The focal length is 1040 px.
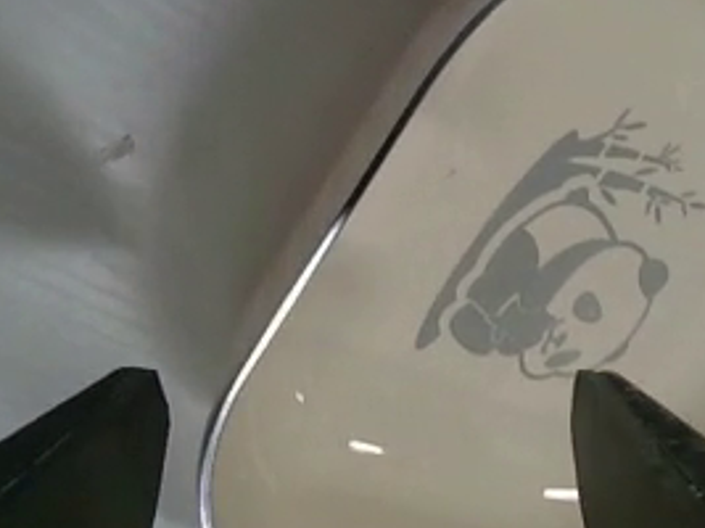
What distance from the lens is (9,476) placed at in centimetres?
10.2

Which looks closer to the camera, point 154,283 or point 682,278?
point 154,283

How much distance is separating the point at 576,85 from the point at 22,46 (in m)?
0.089

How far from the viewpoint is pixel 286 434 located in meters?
0.197

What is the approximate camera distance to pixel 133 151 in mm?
158

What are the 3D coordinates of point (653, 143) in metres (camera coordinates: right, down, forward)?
(0.055, -0.022, 0.186)

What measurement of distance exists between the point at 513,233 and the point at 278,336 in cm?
4.6

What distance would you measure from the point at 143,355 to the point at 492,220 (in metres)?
0.065

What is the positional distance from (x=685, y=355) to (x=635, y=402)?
4.06 inches

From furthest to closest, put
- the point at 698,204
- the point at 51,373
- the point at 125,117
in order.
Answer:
1. the point at 698,204
2. the point at 51,373
3. the point at 125,117

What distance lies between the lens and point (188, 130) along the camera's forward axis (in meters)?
0.159

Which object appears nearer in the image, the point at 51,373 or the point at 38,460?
the point at 38,460

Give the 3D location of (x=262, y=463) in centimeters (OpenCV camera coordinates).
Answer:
(-1.7, 3.8, 19.8)

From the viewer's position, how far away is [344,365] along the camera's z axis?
7.57 inches

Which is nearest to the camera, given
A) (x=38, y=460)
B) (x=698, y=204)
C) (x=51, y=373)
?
(x=38, y=460)

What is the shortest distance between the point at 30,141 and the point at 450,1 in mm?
66

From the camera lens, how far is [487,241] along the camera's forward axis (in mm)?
186

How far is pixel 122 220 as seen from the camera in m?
0.163

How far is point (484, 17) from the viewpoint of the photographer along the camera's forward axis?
0.521ft

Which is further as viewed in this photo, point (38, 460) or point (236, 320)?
point (236, 320)

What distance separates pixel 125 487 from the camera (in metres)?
0.132

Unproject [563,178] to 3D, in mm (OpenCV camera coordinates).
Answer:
(38, -15, 184)
